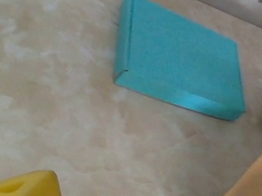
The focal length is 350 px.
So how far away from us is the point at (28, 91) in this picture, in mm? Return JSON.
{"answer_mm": 377}

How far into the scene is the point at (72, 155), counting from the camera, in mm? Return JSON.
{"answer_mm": 374}

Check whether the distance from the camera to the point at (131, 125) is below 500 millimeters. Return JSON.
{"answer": true}

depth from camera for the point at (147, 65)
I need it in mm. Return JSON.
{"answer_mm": 435}

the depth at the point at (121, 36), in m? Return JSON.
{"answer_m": 0.453}

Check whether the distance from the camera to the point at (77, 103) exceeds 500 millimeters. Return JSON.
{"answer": false}

